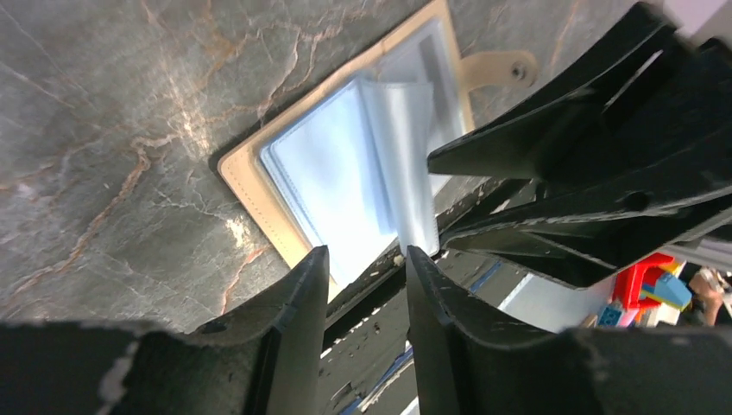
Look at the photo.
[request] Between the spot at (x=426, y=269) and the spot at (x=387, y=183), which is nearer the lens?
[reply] the spot at (x=426, y=269)
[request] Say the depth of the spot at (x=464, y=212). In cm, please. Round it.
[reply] 30 centimeters
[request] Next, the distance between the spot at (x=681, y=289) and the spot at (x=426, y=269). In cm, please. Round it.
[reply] 81 centimeters
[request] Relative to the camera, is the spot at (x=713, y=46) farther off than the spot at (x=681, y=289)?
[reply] no
